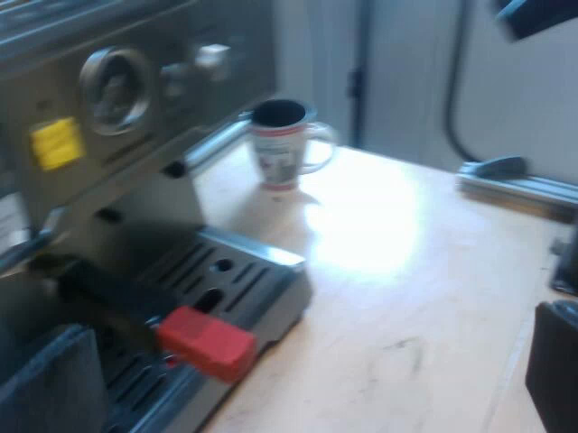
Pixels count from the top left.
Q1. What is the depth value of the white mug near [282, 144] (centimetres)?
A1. 66.4 cm.

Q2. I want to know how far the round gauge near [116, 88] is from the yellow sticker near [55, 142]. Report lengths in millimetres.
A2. 45 mm.

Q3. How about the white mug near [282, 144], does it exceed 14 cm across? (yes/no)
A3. No.

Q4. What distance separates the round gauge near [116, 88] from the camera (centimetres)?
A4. 28.1 cm.

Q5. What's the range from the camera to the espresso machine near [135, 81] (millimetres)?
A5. 290 mm.

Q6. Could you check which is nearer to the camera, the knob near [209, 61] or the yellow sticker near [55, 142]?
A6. The yellow sticker.

